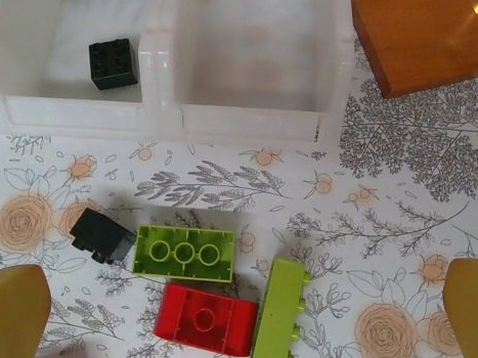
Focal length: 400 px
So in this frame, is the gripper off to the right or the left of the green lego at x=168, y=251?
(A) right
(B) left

A

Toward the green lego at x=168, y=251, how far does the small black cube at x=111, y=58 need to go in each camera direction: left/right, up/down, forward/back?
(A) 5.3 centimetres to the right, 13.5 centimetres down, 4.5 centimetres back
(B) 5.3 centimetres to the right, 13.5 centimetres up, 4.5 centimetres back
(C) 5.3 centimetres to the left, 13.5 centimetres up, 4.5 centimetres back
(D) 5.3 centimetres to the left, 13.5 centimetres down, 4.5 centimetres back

A

